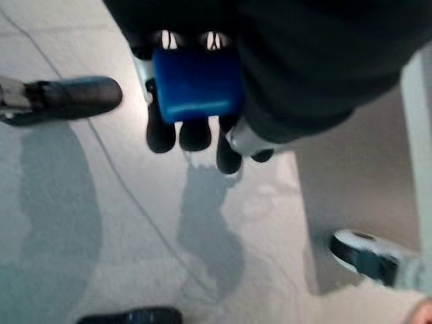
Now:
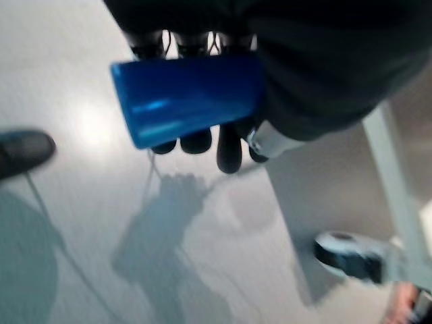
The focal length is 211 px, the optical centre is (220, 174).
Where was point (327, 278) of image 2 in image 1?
[338, 273]
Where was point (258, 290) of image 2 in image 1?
[266, 266]
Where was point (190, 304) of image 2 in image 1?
[202, 259]
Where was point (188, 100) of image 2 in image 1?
moved
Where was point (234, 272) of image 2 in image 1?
[246, 243]
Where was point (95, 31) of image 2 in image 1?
hidden
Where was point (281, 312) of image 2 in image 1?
[285, 292]
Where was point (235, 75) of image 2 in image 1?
moved
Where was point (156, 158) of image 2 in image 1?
hidden
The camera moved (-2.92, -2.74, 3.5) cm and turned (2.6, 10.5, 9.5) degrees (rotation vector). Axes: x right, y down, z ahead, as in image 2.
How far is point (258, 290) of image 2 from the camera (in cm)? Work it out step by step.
Match in image 1: (266, 266)
Lens distortion: small
Without the rotation = (266, 266) rotated by (-2.6, -10.5, -9.5) degrees = (242, 269)
Parallax in y = 269 - 290 = -21 px
Pixels from centre = 269 - 174 = 95 px
Depth = (focal length * move down - pixels from centre * move ahead) / parallax = (211 * (-2.74) - 95 * 3.5) / (-21) = (-578.14 - 332.5) / (-21) = -910.64 / (-21) = 43.4 cm
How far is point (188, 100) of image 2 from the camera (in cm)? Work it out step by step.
Match in image 1: it moved, so can't triangulate
Estimated depth ~ 8.9 cm
